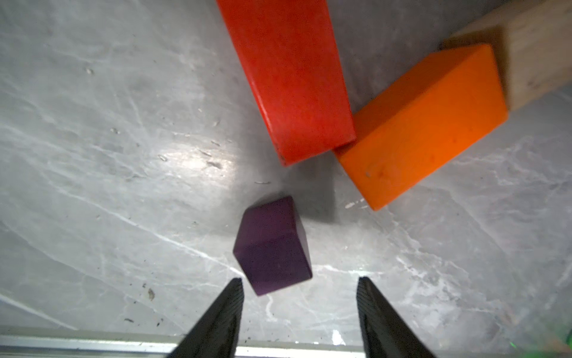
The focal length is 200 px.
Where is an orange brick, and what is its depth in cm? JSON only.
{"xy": [423, 124], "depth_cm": 7.6}
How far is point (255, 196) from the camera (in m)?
0.110
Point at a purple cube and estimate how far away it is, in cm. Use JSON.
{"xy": [271, 248], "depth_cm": 8.6}
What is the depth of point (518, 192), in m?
0.126
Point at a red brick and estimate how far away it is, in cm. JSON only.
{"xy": [291, 78], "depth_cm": 6.3}
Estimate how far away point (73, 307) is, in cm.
12.8
